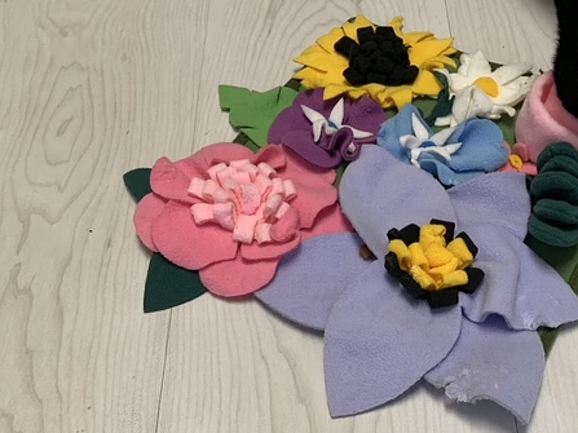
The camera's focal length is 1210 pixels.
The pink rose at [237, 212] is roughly 169 mm across.
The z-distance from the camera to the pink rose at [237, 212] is 1004 mm.
